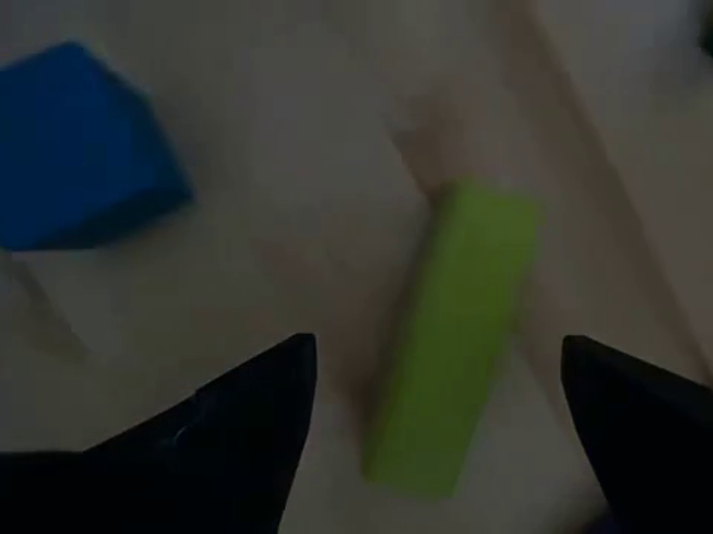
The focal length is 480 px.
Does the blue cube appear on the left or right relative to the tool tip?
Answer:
left
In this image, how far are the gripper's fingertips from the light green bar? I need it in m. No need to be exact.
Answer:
0.01 metres
